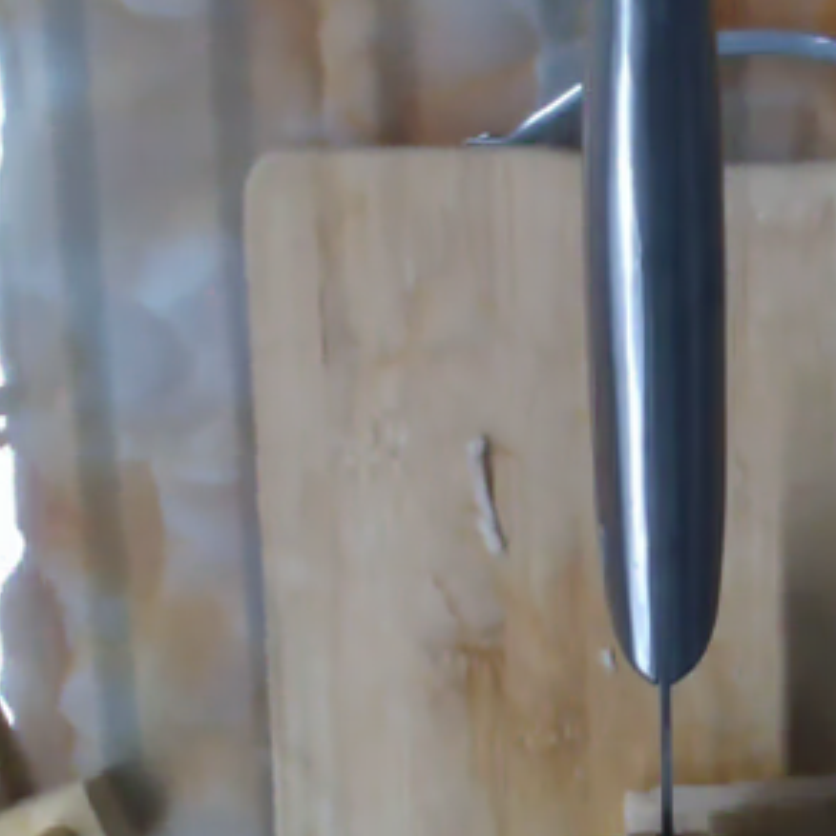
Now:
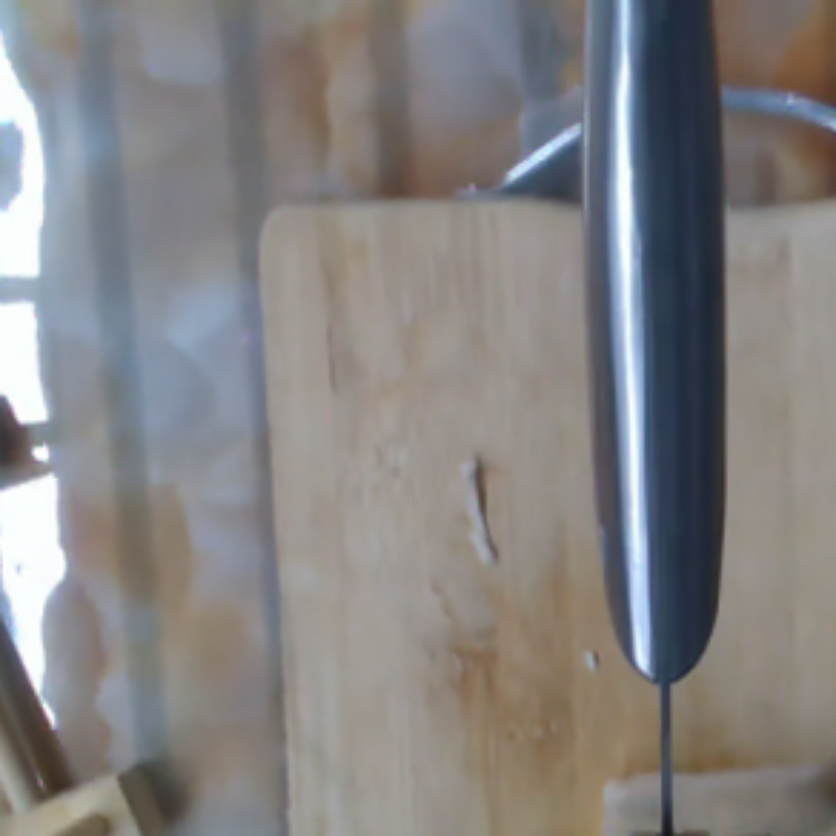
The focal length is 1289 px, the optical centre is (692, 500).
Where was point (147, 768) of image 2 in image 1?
[117, 774]
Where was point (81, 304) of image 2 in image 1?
[43, 260]
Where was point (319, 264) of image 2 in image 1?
[312, 220]
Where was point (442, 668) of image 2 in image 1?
[446, 668]
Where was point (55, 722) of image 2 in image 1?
[14, 723]
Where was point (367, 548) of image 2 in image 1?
[364, 535]
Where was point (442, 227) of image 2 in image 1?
[450, 181]
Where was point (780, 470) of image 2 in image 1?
[820, 455]
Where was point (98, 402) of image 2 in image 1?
[62, 369]
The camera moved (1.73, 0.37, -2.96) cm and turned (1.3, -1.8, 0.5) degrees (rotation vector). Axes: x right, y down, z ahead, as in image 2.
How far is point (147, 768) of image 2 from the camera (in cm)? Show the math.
In image 1: (117, 774)
Lens distortion: small
Without the rotation = (117, 774) rotated by (-1.3, 1.8, -0.5) degrees = (165, 806)
Disparity in y = 806 - 768 = 38 px
Pixels from centre = 806 - 500 = 306 px
Depth = (focal length * move down - pixels from centre * move ahead) / disparity = (1289 * 0.37 - 306 * (-2.96)) / 38 = (476.93 - (-905.76)) / 38 = 1382.69 / 38 = 36.4 cm
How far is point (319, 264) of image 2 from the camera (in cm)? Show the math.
In image 1: (312, 220)
Lens distortion: small
Without the rotation = (312, 220) rotated by (-1.3, 1.8, -0.5) degrees = (355, 256)
Disparity in x = 355 - 319 = 36 px
Pixels from centre = 355 - 692 = -337 px
Depth = (focal length * move right - pixels from centre * move ahead) / disparity = (1289 * 1.73 - (-337) * (-2.96)) / 36 = (2229.97 - 997.52) / 36 = 1232.45 / 36 = 34.2 cm
